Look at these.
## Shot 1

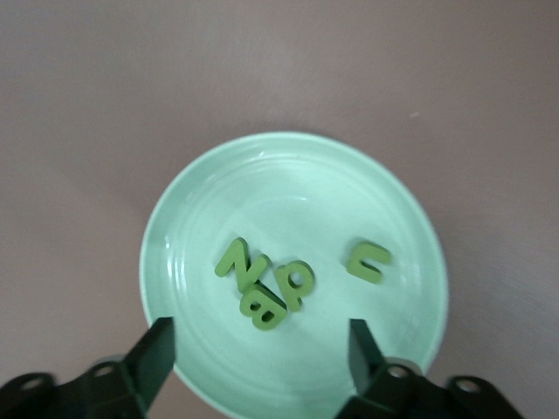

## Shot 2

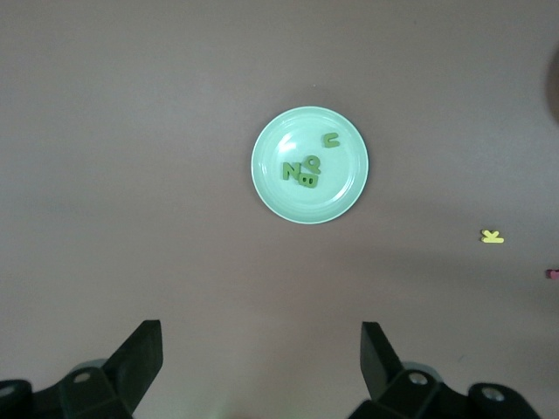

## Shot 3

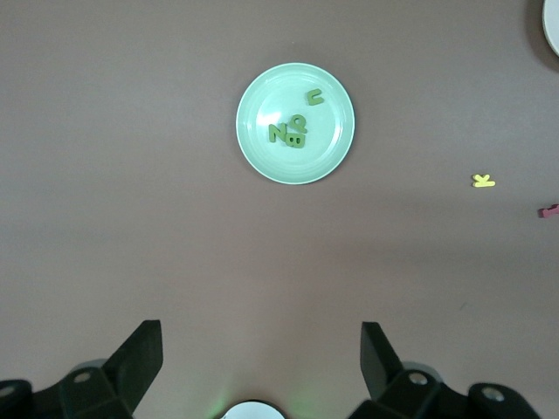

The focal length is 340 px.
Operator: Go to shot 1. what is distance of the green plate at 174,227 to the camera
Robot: The camera is 23.8 cm from the green plate at 174,227.
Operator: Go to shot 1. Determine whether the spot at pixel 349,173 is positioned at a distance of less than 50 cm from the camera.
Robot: yes
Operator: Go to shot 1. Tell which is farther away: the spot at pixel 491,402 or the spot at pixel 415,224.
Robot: I think the spot at pixel 415,224.
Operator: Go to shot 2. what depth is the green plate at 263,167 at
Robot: About 60.0 cm from the camera.
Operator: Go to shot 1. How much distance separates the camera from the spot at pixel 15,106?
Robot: It's 26.9 cm away.
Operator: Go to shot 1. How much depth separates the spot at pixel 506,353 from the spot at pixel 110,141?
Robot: That's about 3.5 cm.
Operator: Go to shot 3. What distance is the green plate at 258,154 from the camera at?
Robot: Close to 59.6 cm.
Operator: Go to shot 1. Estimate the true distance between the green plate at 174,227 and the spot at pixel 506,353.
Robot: 23.9 cm
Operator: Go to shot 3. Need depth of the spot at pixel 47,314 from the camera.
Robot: Roughly 69.6 cm.
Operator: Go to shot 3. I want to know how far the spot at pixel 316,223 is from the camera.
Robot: That's 62.5 cm.
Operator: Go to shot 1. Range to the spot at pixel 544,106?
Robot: Looks like 19.9 cm.
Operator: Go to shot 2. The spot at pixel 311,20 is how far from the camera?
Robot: About 56.4 cm.
